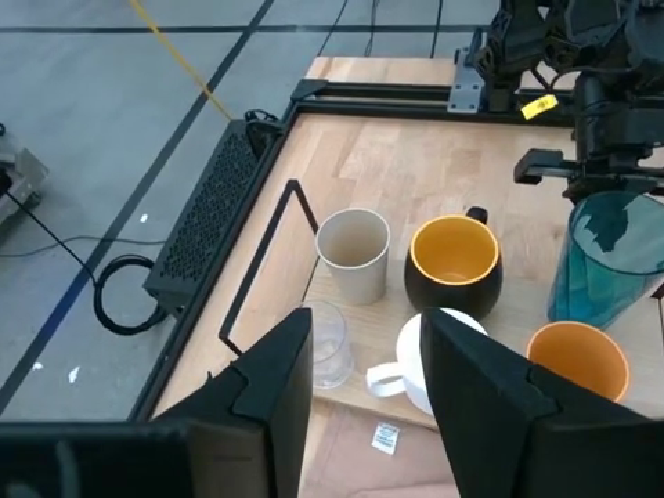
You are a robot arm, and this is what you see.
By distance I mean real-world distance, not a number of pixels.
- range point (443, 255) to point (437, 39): 2.22m.
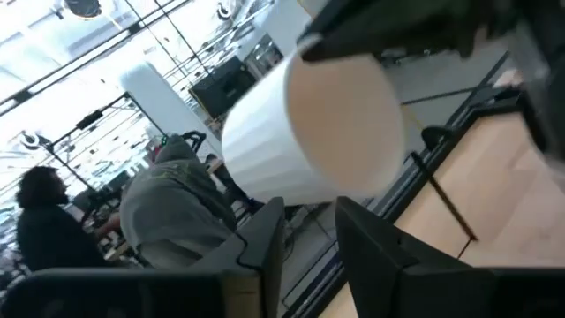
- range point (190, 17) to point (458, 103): 3.28m.
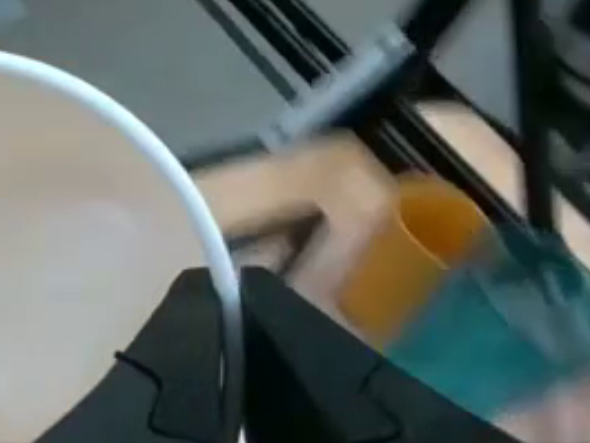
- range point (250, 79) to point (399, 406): 2.25m.
